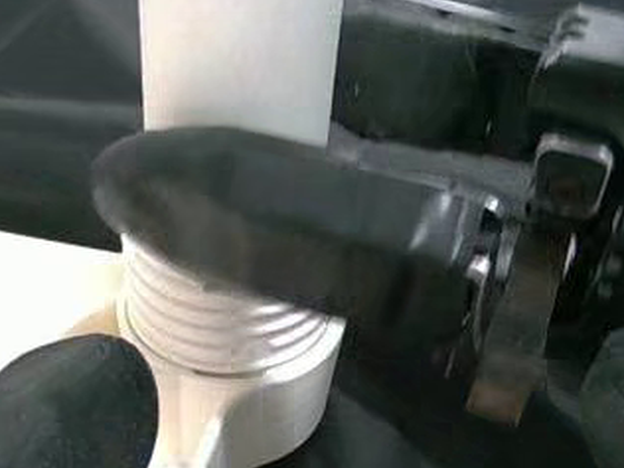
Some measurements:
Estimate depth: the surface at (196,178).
11.2 centimetres.
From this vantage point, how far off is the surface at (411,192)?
10.9 centimetres.
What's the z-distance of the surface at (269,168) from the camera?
11.2 centimetres.
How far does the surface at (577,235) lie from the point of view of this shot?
11.5 centimetres.
